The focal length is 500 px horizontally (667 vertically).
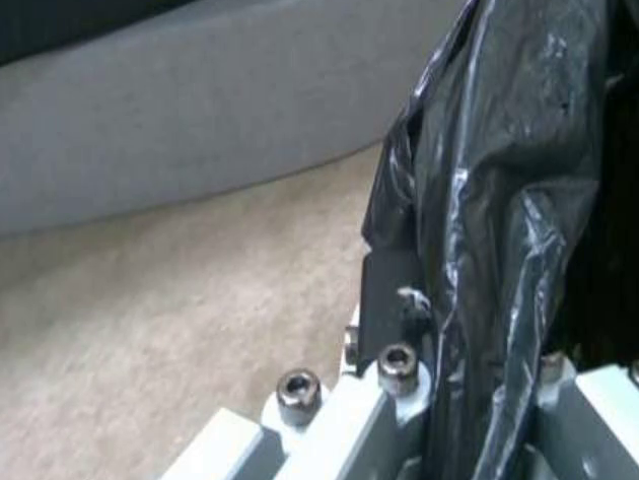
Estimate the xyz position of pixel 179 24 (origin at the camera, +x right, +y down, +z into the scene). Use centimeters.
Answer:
(-12.0, -14.0, 43.7)

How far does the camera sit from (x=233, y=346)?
0.439 meters

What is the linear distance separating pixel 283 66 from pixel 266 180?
0.372ft

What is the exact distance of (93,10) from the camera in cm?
42.9

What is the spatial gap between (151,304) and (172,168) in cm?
11.2

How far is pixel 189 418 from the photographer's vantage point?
0.413 meters

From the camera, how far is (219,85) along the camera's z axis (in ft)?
1.555

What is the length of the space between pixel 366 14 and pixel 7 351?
0.420 metres

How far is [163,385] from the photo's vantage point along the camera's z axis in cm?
43.6

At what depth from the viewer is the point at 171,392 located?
0.430 meters

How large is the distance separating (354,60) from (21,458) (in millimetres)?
396

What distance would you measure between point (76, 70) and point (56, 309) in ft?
0.590

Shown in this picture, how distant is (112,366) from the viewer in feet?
1.510

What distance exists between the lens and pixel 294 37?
1.497 ft

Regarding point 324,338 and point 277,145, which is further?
point 277,145

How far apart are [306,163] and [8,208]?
31.5 cm

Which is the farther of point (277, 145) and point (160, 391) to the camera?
point (277, 145)

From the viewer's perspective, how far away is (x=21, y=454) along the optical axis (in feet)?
1.436

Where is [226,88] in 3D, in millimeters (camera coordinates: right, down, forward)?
(-86, -108, 476)

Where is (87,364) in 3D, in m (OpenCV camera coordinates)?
(-0.208, 0.084, 0.469)
